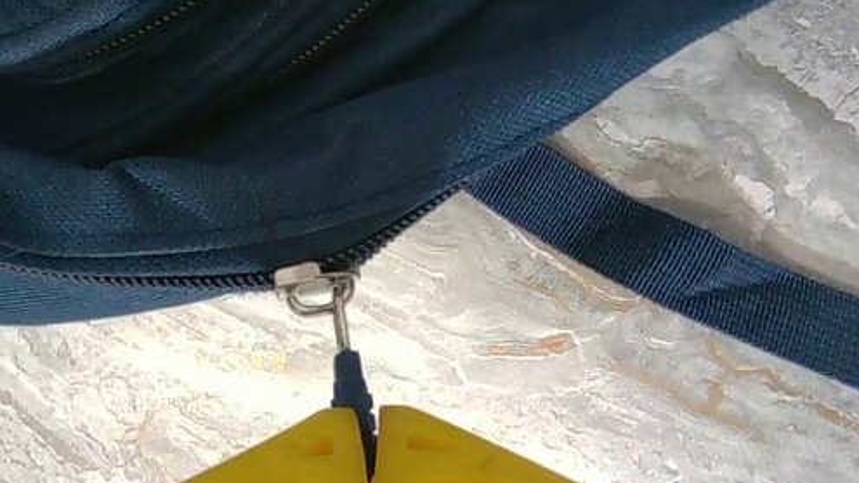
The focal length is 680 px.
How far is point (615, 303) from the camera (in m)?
0.194
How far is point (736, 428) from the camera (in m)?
0.192
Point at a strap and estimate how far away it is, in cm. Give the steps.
Pixel: (833, 332)
Opposite edges: (684, 315), (720, 240)
Size in pixels = √((720 − 684)² + (315 − 240)²) = 83 px
Physical size ≈ 2.3 cm
Depth = focal length × physical size ÷ size in pixels = 680 × 2.3 ÷ 83 = 18.8 cm
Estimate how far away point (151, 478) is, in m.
0.223
